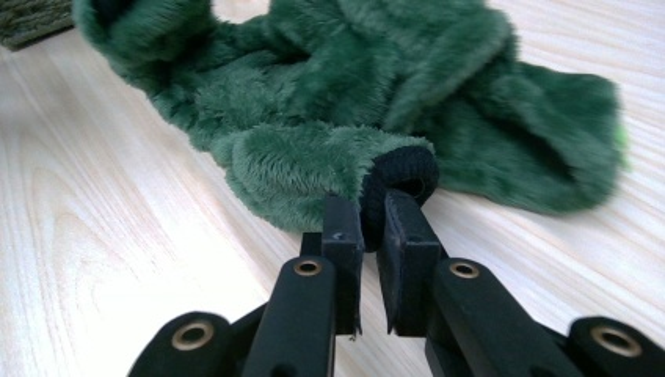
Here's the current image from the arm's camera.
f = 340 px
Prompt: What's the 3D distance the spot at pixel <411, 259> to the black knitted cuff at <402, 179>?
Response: The distance is about 2.9 cm.

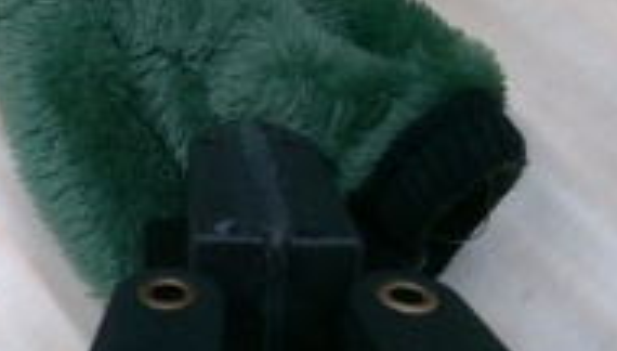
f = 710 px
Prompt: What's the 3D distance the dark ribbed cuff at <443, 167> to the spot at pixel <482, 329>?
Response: The distance is about 2.4 cm.

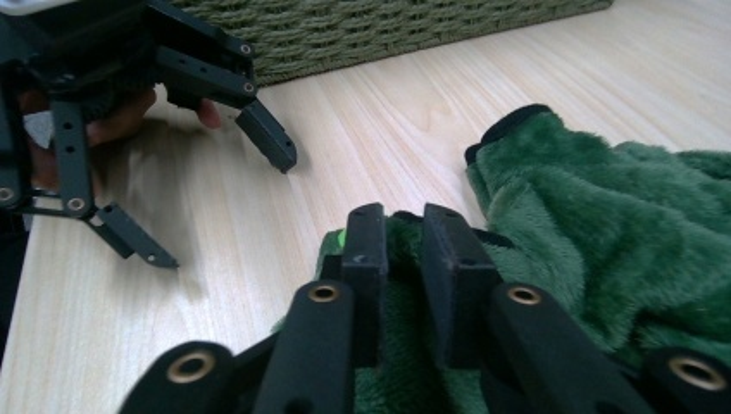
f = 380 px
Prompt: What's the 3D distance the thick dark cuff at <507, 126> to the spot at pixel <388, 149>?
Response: The distance is about 7.3 cm.

